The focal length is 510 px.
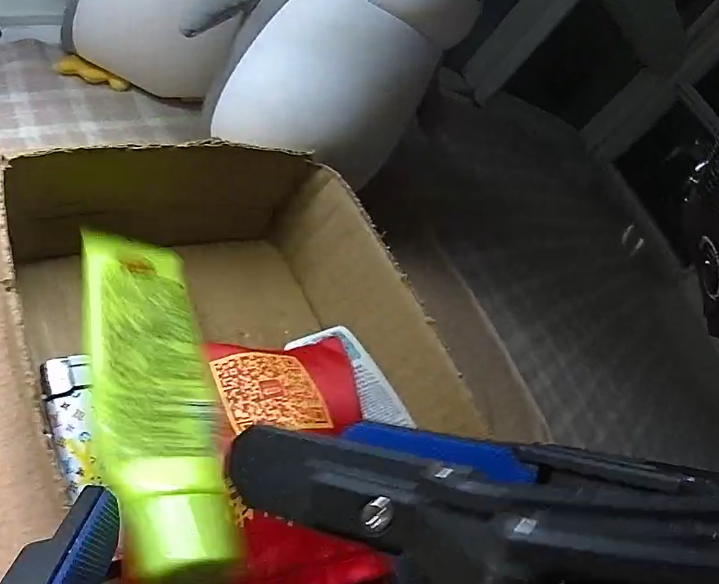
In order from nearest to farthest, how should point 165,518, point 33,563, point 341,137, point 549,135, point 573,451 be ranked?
point 33,563 → point 165,518 → point 573,451 → point 341,137 → point 549,135

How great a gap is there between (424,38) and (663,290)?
0.934m

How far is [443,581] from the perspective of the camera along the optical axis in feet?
0.197

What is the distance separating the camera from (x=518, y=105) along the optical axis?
3.136 feet

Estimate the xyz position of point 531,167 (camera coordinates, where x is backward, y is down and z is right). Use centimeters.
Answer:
(-75.3, -20.0, 27.8)

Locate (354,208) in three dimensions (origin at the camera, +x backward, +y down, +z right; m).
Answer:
(-0.255, -0.043, -0.001)

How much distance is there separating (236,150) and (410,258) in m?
0.183

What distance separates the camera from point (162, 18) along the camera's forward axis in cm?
27.0

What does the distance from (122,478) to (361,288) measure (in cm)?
16.2

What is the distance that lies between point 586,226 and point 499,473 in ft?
2.425

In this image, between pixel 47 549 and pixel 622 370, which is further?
pixel 622 370

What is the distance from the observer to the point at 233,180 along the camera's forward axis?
241 mm

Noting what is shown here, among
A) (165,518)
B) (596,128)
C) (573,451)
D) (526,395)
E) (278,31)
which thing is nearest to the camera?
(165,518)

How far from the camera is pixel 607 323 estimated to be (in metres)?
0.580

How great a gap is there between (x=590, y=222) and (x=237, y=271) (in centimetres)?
71.6

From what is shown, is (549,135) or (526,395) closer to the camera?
(526,395)

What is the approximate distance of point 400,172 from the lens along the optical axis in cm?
45.8

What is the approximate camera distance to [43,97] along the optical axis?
0.272 m

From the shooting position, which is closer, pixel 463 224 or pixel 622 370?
pixel 463 224

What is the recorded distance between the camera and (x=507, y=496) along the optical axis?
0.225ft

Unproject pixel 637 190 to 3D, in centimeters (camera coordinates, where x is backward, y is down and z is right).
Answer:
(-123.7, -30.0, 78.5)

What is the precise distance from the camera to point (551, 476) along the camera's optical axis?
4.92 inches

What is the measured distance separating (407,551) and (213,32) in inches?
12.01
